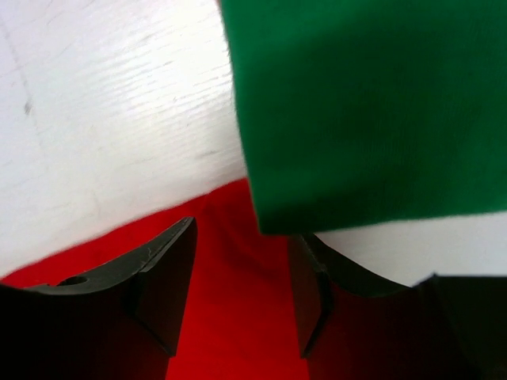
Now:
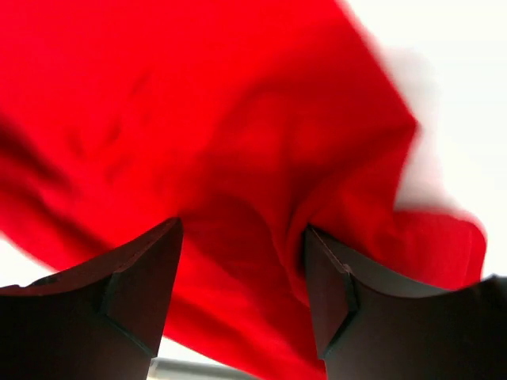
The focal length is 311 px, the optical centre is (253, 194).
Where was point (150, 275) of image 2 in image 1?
on the gripper
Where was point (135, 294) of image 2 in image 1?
on the gripper
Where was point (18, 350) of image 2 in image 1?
on the gripper
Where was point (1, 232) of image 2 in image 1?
out of view
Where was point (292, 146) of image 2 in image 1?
out of view
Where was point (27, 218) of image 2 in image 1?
out of view
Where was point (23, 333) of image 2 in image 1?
on the gripper
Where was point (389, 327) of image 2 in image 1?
on the gripper
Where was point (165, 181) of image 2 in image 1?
out of view
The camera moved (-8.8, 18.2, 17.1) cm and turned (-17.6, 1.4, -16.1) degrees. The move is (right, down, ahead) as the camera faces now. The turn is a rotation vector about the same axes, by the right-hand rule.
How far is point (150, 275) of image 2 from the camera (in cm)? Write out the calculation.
Same point in image 1: it moves with the camera, so can't triangulate
Depth ≈ 10.7 cm
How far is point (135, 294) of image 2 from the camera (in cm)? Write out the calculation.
Same point in image 1: it moves with the camera, so can't triangulate
Depth ≈ 9.4 cm
